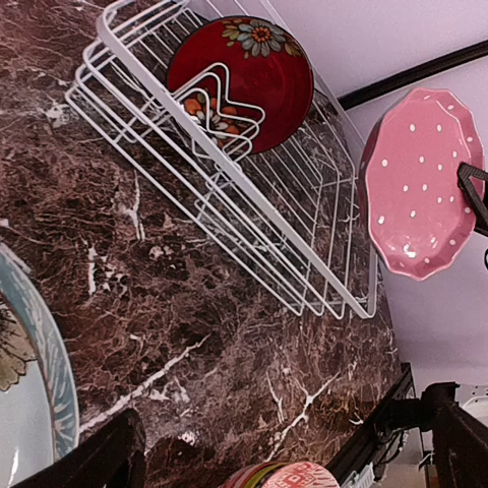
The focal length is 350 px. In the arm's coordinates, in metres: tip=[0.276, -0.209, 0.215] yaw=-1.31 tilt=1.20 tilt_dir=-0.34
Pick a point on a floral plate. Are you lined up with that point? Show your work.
Floral plate: at (20, 390)
Going straight down, the gripper lands at: (74, 400)
Gap right in the image ≈ -0.035 m
Gap up in the image ≈ 0.000 m
Image right, in the arm's axes = (cos(yaw), sin(yaw)) = (cos(-1.31), sin(-1.31)) = (0.258, -0.966)
Image up, in the arm's axes = (-sin(yaw), cos(yaw)) = (0.966, 0.258)
Move = gap right × image right + gap up × image up = -0.035 × (0.258, -0.966) + 0.000 × (0.966, 0.258) = (-0.009, 0.034) m
Goal = tip + move = (0.276, -0.209) + (-0.009, 0.034) = (0.267, -0.175) m
Length of the move = √((-0.009)² + 0.034²) = 0.035 m
Lined up (within 0.02 m)? 0.035 ≥ 0.02, so no
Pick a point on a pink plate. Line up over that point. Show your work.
Pink plate: at (420, 219)
Going straight down, the gripper lands at: (74, 400)
Gap right in the image ≈ 0.232 m
Gap up in the image ≈ 0.178 m
Image right, in the arm's axes = (cos(yaw), sin(yaw)) = (cos(-1.31), sin(-1.31)) = (0.258, -0.966)
Image up, in the arm's axes = (-sin(yaw), cos(yaw)) = (0.966, 0.258)
Move = gap right × image right + gap up × image up = 0.232 × (0.258, -0.966) + 0.178 × (0.966, 0.258) = (0.232, -0.178) m
Goal = tip + move = (0.276, -0.209) + (0.232, -0.178) = (0.508, -0.387) m
Length of the move = √(0.232² + (-0.178)²) = 0.292 m
Lined up before the move (within 0.02 m)? 0.292 ≥ 0.02, so no
